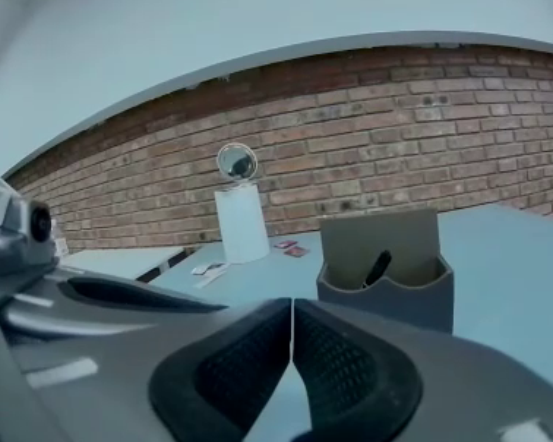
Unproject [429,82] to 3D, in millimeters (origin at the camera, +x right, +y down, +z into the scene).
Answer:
(571, -507, 618)

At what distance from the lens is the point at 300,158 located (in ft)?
2.56

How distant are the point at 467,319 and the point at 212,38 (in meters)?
1.00

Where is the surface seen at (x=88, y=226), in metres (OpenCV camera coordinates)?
(-1.093, 0.056, 1.089)

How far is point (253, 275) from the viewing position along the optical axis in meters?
0.54

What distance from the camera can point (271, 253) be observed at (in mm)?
669

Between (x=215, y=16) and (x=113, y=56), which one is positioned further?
(x=113, y=56)

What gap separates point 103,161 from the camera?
3.204 ft

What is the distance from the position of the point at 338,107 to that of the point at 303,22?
321 millimetres

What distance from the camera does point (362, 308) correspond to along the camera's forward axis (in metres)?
0.24

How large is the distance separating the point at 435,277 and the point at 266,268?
1.303 feet

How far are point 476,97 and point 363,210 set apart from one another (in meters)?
0.65

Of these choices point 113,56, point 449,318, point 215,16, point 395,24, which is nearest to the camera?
point 449,318

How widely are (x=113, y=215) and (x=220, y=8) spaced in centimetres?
107.8

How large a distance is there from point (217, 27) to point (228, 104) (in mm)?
296

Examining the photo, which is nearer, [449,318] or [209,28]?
[449,318]

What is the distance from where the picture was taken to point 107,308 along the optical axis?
8.4cm

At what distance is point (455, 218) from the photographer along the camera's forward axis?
0.62 metres

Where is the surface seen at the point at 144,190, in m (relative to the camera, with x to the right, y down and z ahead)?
(-0.620, -0.128, 0.950)

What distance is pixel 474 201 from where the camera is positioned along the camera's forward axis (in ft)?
2.21

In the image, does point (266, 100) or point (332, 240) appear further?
point (266, 100)

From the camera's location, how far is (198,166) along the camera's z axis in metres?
0.87

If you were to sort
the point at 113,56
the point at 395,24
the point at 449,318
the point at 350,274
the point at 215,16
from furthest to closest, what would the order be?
the point at 113,56 > the point at 215,16 > the point at 395,24 > the point at 350,274 > the point at 449,318
